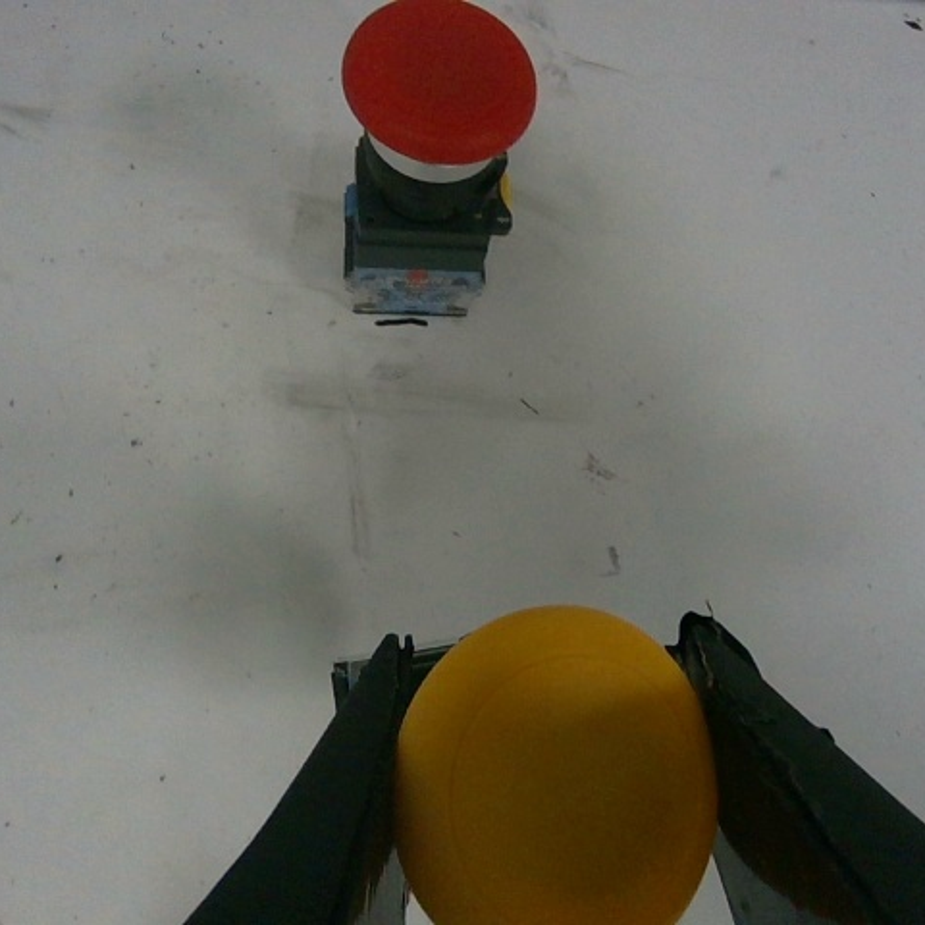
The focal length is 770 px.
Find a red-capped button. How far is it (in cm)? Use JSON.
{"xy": [440, 81], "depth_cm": 15.5}
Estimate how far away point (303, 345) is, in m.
0.214
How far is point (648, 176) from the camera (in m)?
0.247
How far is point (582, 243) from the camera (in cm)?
23.6
